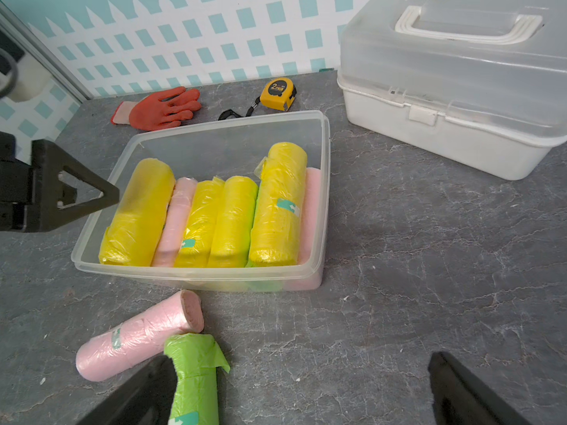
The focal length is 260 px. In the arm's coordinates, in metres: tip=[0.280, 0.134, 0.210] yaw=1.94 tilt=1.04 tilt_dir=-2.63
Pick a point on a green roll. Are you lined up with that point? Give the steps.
Green roll: pixel (194, 405)
Spot straight below the gripper: (347, 393)
Error right in the image ≈ -0.144 m
Error up in the image ≈ -0.011 m
Image right, in the arm's axes = (cos(yaw), sin(yaw)) = (cos(1.94), sin(1.94)) = (-0.361, 0.933)
Image up, in the arm's axes = (-sin(yaw), cos(yaw)) = (-0.933, -0.361)
Move = error right × image right + error up × image up = -0.144 × (-0.361, 0.933) + (-0.011) × (-0.933, -0.361) = (0.062, -0.130) m
Goal = tip + move = (0.280, 0.134) + (0.062, -0.130) = (0.342, 0.004) m
Distance to move = √(0.062² + (-0.130)²) = 0.144 m
Lined up (within 0.02 m)? 0.144 ≥ 0.02, so no
